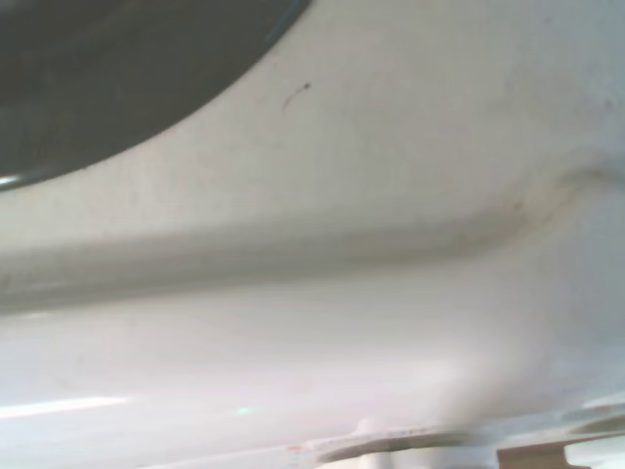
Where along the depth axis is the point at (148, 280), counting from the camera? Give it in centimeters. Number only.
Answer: 10.6
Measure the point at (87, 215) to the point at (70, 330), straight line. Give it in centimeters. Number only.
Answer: 2.2
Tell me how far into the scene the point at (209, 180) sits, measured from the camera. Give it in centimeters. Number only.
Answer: 11.1
